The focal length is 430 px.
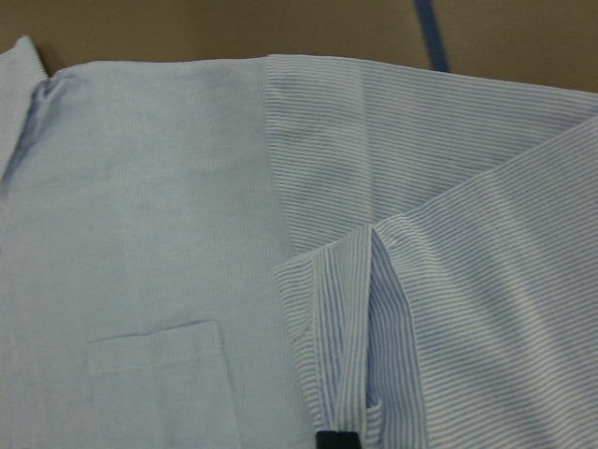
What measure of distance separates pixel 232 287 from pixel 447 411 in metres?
0.155

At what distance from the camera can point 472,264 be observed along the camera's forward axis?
23.4 centimetres

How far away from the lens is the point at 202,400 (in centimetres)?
29.1

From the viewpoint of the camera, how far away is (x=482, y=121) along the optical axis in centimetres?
25.4

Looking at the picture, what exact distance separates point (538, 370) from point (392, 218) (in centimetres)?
10.6

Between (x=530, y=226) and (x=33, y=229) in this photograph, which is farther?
(x=33, y=229)

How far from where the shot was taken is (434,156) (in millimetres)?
260

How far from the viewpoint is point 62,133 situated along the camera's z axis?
0.335 meters

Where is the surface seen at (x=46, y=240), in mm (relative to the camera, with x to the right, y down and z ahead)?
(-198, 14, 336)

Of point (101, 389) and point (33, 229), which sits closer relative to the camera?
point (101, 389)

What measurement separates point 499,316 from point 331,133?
144mm

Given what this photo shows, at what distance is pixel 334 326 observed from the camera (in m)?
0.191

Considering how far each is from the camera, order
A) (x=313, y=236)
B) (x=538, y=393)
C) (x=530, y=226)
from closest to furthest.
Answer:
(x=538, y=393)
(x=530, y=226)
(x=313, y=236)

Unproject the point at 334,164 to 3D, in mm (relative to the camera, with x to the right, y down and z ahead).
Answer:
(21, -37, 270)

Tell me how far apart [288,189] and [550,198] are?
15.1 centimetres

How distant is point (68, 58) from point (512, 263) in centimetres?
34.7

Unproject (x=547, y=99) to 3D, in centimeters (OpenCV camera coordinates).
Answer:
(13.9, -7.0, 24.3)

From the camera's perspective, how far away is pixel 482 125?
0.253m

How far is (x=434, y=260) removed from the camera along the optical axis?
0.234 meters

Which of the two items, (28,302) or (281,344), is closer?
(281,344)

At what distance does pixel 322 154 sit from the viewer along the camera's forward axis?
274 millimetres

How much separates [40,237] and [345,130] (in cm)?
25.1

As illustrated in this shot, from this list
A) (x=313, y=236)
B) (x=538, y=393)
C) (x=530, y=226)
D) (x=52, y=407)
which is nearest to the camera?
(x=538, y=393)
